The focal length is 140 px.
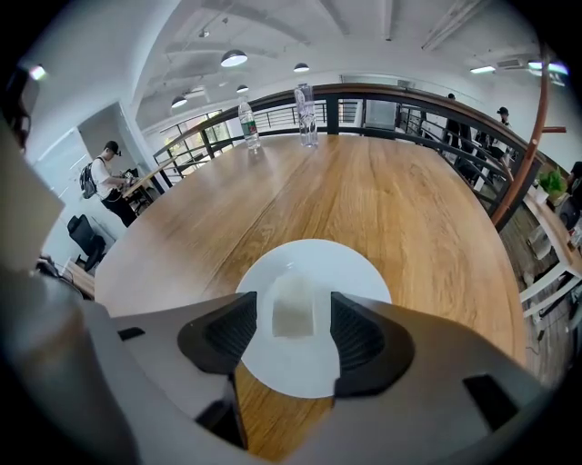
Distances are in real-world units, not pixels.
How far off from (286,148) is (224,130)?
577.7cm

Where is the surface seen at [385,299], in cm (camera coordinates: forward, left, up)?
(10.5, -8.5, -6.6)

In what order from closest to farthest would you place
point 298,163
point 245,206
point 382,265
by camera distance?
point 382,265, point 245,206, point 298,163

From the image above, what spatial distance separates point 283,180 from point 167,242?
0.28 metres

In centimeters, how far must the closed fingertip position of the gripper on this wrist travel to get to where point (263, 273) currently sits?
4.4

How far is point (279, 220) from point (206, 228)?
0.453 feet

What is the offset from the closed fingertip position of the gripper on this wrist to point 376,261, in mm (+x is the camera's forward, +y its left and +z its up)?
(32, -100, 15)

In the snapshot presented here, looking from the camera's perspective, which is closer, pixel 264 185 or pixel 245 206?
pixel 245 206

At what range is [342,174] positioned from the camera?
266 millimetres

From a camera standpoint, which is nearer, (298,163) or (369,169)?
(369,169)

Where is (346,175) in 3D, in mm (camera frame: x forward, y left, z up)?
(262, -109, 106)

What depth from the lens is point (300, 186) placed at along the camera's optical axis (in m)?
0.26

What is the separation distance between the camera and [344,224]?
7.00 inches

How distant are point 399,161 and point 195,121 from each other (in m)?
6.08

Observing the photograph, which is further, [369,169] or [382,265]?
[369,169]

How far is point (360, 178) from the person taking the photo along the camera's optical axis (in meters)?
0.25

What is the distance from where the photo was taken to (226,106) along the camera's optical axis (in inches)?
151.99

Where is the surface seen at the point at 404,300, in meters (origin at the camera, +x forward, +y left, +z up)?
(0.104, -0.109, -0.072)

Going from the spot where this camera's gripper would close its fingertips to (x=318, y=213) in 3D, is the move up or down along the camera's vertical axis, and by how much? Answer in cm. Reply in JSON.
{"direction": "up", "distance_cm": 7.3}

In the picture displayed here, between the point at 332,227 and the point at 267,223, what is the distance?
95 millimetres

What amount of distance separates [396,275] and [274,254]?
0.451 feet

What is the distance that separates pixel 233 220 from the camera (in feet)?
0.74

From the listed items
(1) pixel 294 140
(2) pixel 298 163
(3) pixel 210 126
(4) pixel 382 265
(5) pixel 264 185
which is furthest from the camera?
(3) pixel 210 126

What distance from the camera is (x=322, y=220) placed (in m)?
0.19

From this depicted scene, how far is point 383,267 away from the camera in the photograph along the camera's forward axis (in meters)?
0.13

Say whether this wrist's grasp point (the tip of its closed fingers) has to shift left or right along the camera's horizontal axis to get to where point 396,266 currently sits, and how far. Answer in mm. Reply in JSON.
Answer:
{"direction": "right", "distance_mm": 121}

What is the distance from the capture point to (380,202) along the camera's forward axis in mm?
192
